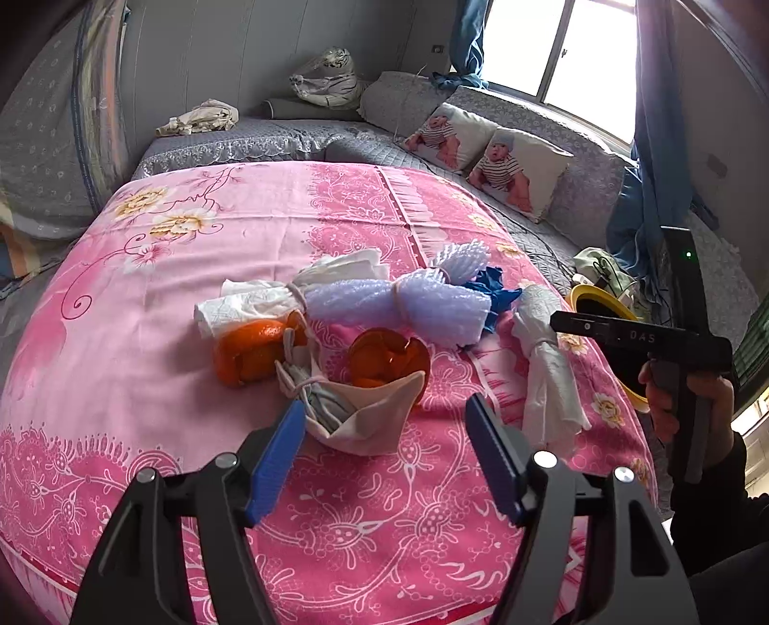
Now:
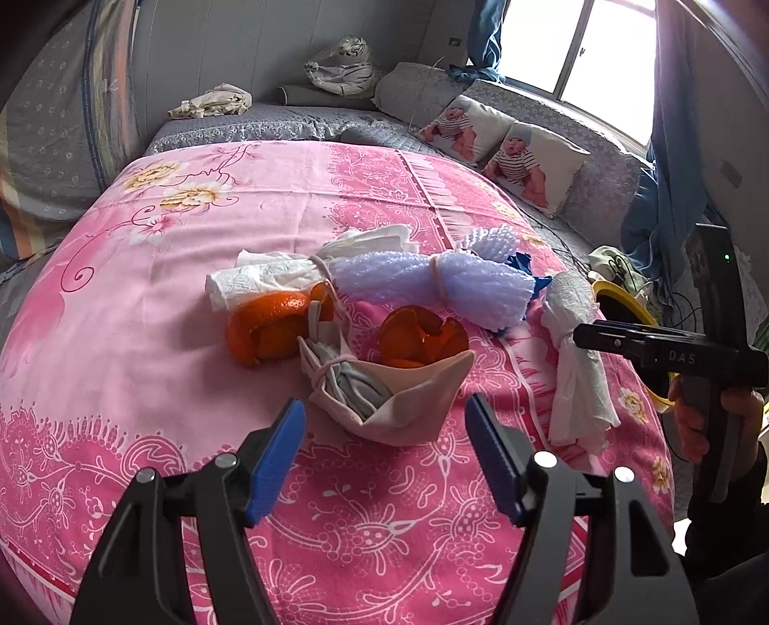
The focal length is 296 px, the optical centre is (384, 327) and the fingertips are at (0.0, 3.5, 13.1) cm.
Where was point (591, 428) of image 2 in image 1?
[562, 432]
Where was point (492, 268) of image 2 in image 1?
[449, 291]
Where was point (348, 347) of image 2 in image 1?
[319, 369]
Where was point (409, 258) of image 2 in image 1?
[372, 286]
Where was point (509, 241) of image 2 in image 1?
[479, 256]
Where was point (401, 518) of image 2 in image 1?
[368, 519]
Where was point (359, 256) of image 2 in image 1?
[326, 286]
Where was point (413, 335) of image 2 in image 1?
[379, 355]
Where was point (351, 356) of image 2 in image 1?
[321, 377]
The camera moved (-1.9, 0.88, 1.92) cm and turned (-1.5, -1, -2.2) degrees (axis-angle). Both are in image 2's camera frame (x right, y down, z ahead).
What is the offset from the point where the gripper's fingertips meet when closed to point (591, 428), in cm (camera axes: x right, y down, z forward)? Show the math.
Match in image 1: (562, 432)
Lens distortion: too large to triangulate
Depth ≈ 16.2 cm
Right of the camera ≈ 14.5 cm
Down from the camera ≈ 7.1 cm
Offset = (right, down, depth) - fingertips = (14.5, 7.1, 16.2) - (0.0, 3.5, 13.1) = (14.5, 3.6, 3.1) cm
Between the fingers? no
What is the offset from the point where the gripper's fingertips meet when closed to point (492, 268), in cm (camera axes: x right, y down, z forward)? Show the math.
Match in image 1: (449, 291)
Lens distortion: too large to triangulate
Depth ≈ 17.6 cm
Right of the camera ≈ 6.8 cm
Down from the camera ≈ -3.7 cm
Offset = (right, down, depth) - fingertips = (6.8, -3.7, 17.6) - (0.0, 3.5, 13.1) = (6.8, -7.2, 4.5) cm
Between the fingers? no
